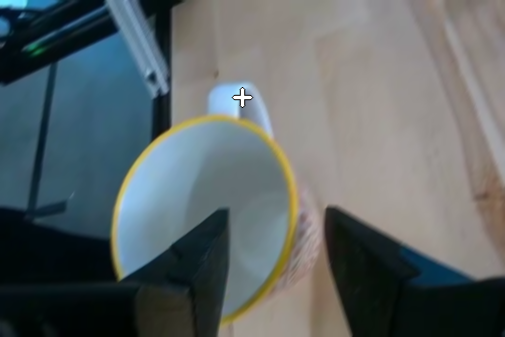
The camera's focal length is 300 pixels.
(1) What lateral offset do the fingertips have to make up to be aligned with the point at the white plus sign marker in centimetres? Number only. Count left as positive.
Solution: 1.4
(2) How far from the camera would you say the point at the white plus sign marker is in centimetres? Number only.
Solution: 14.7
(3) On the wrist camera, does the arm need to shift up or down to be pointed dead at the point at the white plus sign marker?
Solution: up
